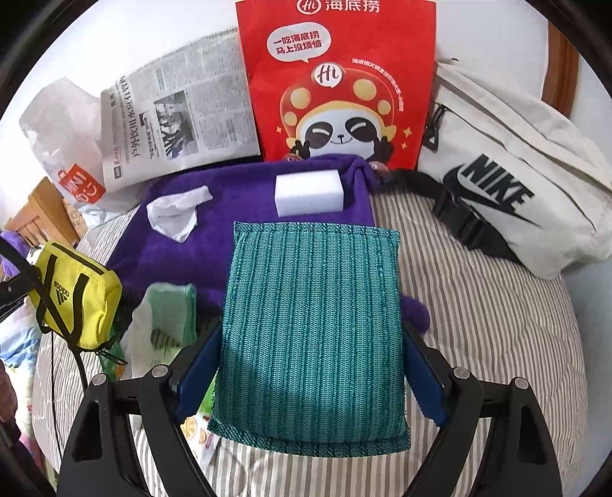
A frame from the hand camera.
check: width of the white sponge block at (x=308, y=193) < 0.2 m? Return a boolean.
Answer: true
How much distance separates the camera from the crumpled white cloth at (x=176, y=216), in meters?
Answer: roughly 0.28 m
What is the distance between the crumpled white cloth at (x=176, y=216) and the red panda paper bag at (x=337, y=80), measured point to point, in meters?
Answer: roughly 0.27 m
